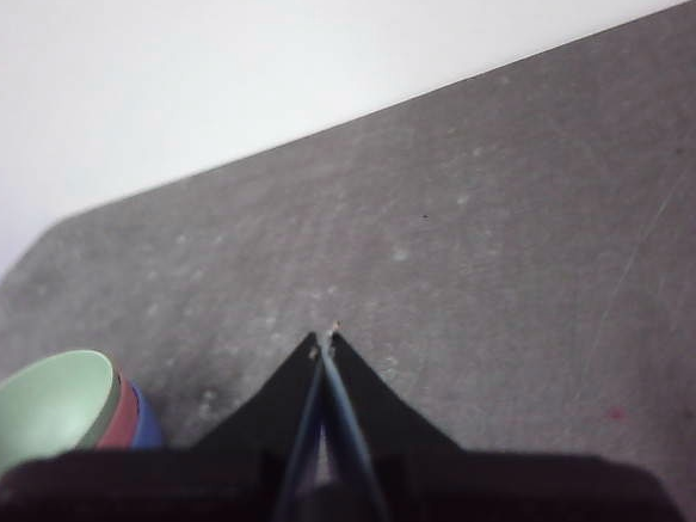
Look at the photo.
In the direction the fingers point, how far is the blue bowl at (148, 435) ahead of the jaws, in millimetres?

Something like 204 millimetres.

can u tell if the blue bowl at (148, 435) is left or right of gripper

It's left for the blue bowl at (148, 435).

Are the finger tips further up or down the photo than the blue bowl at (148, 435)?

The finger tips are further up in the photo.

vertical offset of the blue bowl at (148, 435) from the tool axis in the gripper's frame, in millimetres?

It's 204 millimetres down in the gripper's frame.

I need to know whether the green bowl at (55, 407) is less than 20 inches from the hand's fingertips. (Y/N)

Y

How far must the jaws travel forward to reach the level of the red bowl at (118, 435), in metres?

The red bowl at (118, 435) is 0.184 metres ahead.

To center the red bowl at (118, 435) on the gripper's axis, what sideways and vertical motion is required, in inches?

It's 5.5 inches left and 7.4 inches down in the gripper's frame.

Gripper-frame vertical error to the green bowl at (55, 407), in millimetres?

Go 227 millimetres down.

